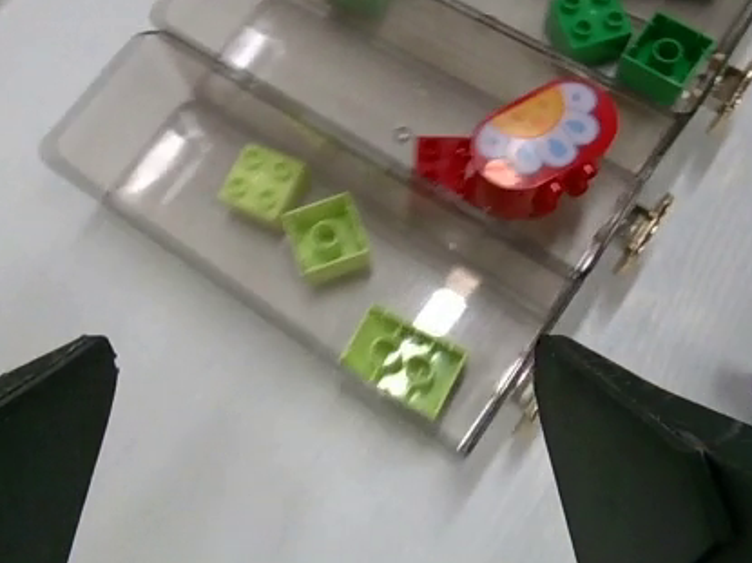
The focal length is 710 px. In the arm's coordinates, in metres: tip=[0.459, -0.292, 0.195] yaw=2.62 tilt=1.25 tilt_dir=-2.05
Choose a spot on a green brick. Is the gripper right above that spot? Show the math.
Green brick: pixel (410, 364)
Going straight down, the gripper lands at: (383, 450)
Offset right in the image ≈ 0.013 m
Offset up in the image ≈ 0.033 m
Image right, in the arm's axes = (cos(yaw), sin(yaw)) = (cos(2.62), sin(2.62)) = (-0.867, 0.498)
Image up, in the arm's axes = (-sin(yaw), cos(yaw)) = (-0.498, -0.867)
Move = offset right * image right + offset up * image up = 0.013 * (-0.867, 0.498) + 0.033 * (-0.498, -0.867) = (-0.028, -0.022) m
Goal = tip + move = (0.459, -0.292) + (-0.028, -0.022) = (0.431, -0.314) m
Length of the move = sqrt((-0.028)^2 + (-0.022)^2) = 0.036 m
Lined up (within 0.02 m)? 0.036 >= 0.02, so no
